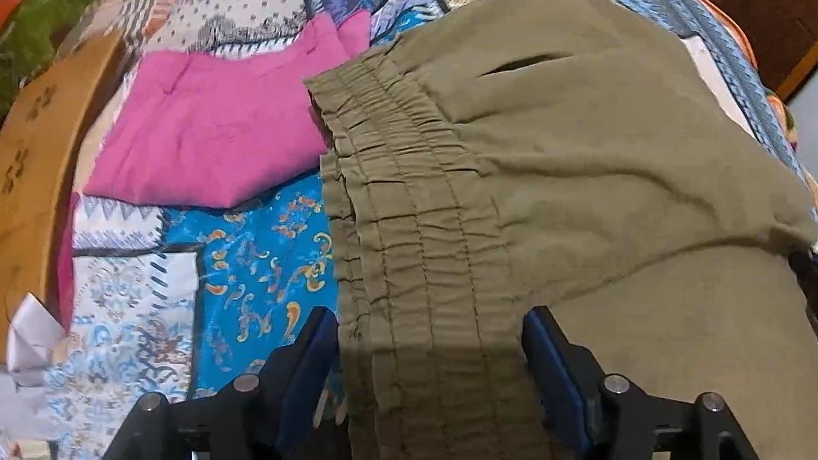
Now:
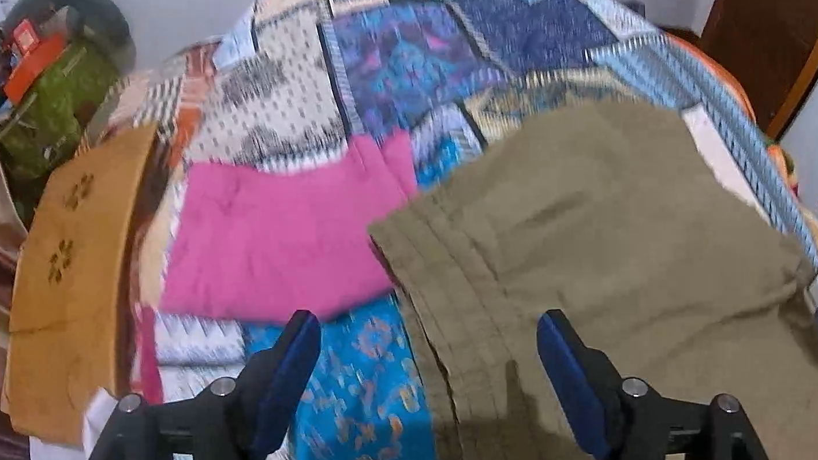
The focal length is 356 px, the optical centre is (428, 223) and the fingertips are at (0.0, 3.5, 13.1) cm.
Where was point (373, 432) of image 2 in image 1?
[269, 323]
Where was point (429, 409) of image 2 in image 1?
[336, 289]
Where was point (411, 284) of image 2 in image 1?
[341, 131]
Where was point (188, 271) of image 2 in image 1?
[117, 154]
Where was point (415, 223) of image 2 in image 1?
[356, 74]
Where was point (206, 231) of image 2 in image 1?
[144, 114]
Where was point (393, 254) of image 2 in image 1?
[327, 103]
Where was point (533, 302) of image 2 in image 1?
[493, 147]
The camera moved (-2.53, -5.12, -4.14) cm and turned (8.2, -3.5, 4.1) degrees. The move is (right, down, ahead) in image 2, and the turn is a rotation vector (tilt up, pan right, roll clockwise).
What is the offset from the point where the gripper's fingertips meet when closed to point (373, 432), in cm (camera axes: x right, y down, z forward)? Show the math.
Same point in image 1: (269, 323)
Lens distortion: large, but it mostly cancels out here
Corrected for the turn = (269, 323) rotated by (-8.2, 3.5, -4.1) degrees = (296, 388)
Parallax in x = 296 - 373 = -77 px
Pixels from centre = 296 - 428 = -132 px
Depth = (focal length · move right - pixels from centre · move ahead) / parallax = (356 · (-2.53) - (-132) · (-4.14)) / (-77) = (-900.68 - 546.48) / (-77) = -1447.16 / (-77) = 18.8 cm
Right of the camera ≈ -3.3 cm
Down from the camera ≈ 12.7 cm
Offset = (right, down, depth) - fingertips = (-3.3, 12.7, 18.8) - (0.0, 3.5, 13.1) = (-3.3, 9.2, 5.7) cm
Would closing now pinch that exact spot? no
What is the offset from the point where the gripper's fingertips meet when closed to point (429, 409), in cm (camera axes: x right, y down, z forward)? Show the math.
Same point in image 1: (336, 289)
Lens distortion: large, but it mostly cancels out here
Corrected for the turn = (336, 289) rotated by (-8.2, 3.5, -4.1) degrees = (363, 348)
Parallax in x = 363 - 429 = -66 px
Pixels from centre = 363 - 428 = -65 px
Depth = (focal length · move right - pixels from centre · move ahead) / parallax = (356 · (-2.53) - (-65) · (-4.14)) / (-66) = (-900.68 - 269.1) / (-66) = -1169.78 / (-66) = 17.7 cm
Right of the camera ≈ 0.1 cm
Down from the camera ≈ 10.3 cm
Offset = (right, down, depth) - fingertips = (0.1, 10.3, 17.7) - (0.0, 3.5, 13.1) = (0.1, 6.8, 4.6) cm
Would closing now pinch that exact spot? no
